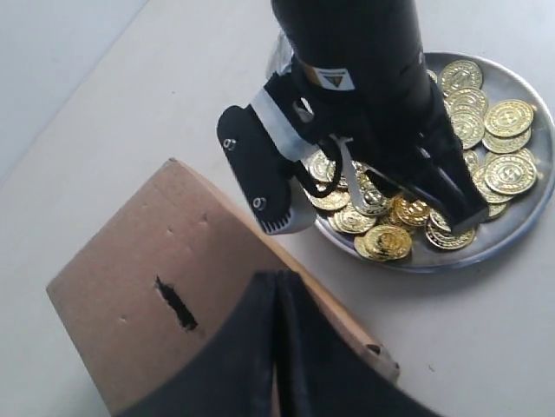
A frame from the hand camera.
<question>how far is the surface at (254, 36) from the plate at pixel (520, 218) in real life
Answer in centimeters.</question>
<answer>34.8 centimeters</answer>
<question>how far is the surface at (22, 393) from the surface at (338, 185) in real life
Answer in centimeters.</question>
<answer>36.1 centimeters</answer>
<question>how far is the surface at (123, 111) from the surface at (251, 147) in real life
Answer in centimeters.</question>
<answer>35.0 centimeters</answer>
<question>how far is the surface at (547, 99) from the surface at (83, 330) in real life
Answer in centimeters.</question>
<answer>38.8 centimeters</answer>
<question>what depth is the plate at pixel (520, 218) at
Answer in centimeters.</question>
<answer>30.8 centimeters</answer>
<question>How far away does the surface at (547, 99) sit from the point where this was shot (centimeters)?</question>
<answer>34.8 centimeters</answer>
